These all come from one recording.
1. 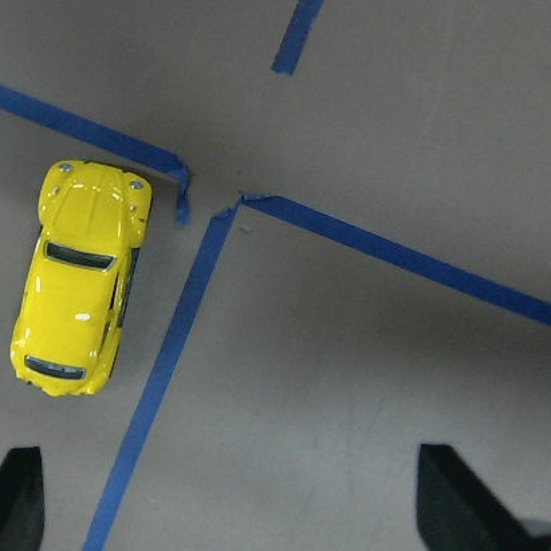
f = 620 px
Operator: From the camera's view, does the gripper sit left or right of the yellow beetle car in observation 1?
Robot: right
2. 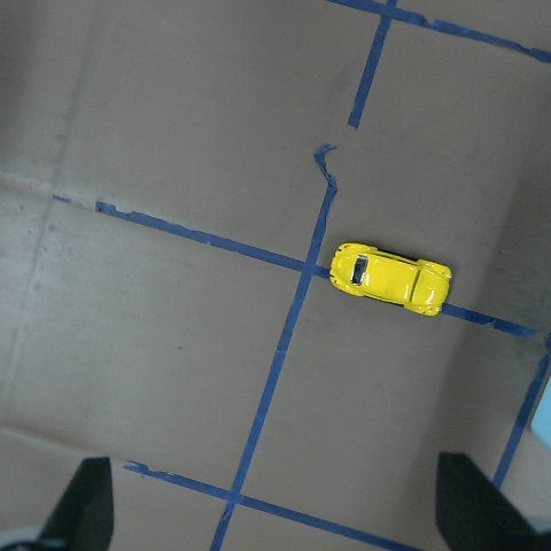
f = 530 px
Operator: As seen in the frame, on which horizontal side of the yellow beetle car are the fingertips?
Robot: left
